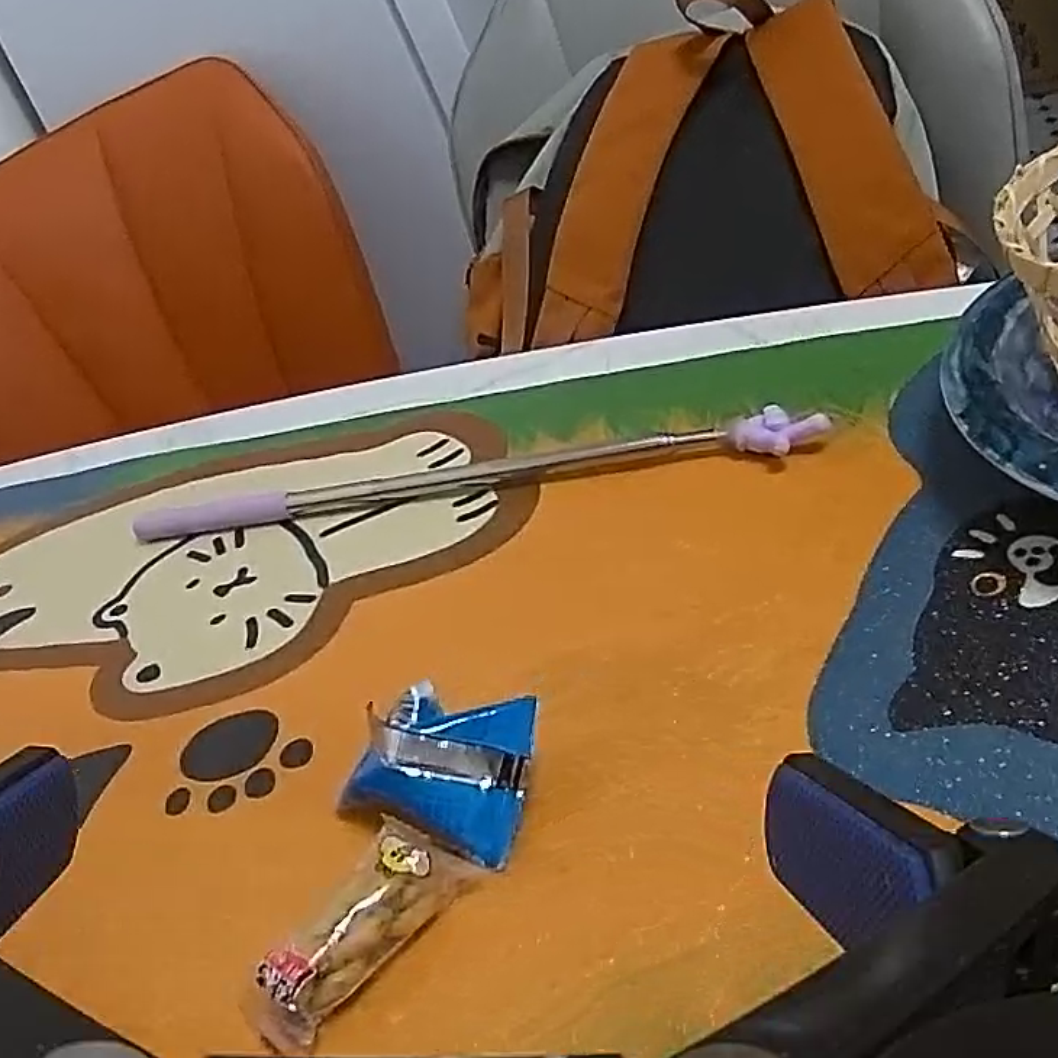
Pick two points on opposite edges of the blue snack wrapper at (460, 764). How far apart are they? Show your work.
True span ≈ 4.2 cm
Edge pixels: (371, 734), (526, 787)
Apparent span = √((526 - 371)² + (787 - 734)²) = 164 px
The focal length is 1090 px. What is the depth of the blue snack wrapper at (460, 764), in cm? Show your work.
Distance from the camera = focal length × true span / apparent span = 1090 × 4.2 / 164 = 27.9 cm
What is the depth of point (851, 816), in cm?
10.2
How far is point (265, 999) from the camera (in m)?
0.255
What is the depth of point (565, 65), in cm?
81.4
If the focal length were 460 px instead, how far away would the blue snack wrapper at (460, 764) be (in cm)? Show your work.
Distance from the camera = focal length × true span / apparent span = 460 × 4.2 / 164 = 11.8 cm
